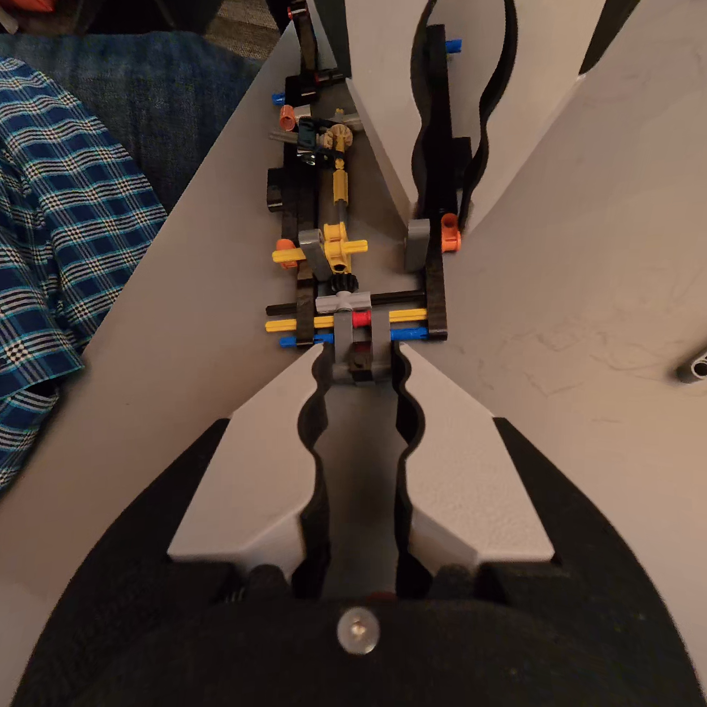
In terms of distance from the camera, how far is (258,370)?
17.0cm

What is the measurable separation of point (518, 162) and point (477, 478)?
0.111m

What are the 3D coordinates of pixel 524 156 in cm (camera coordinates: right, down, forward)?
(5.9, -6.7, 12.8)

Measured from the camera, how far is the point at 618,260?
0.148 metres

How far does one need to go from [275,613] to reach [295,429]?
0.144 feet

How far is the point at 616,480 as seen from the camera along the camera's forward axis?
4.97 inches

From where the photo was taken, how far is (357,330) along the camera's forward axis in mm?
161

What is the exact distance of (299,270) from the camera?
0.550 ft

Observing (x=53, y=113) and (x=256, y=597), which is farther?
(x=53, y=113)

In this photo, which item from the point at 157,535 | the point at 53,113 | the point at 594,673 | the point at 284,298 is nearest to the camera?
the point at 594,673

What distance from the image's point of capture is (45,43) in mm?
272

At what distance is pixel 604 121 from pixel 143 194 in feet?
0.881

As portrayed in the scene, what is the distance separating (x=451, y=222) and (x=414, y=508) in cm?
13.1

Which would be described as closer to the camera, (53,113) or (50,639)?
(50,639)

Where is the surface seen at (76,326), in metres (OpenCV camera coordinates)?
(-0.167, -0.015, 0.226)

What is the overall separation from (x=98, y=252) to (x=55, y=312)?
0.045 meters

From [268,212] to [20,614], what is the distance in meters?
0.223

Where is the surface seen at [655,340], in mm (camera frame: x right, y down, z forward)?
(116, -4, 137)

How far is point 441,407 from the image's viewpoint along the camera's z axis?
0.096 metres

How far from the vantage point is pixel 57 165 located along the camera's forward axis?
23.4 cm

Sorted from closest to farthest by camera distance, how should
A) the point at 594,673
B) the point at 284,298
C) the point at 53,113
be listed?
the point at 594,673, the point at 284,298, the point at 53,113

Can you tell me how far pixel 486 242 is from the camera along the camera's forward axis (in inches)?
6.41
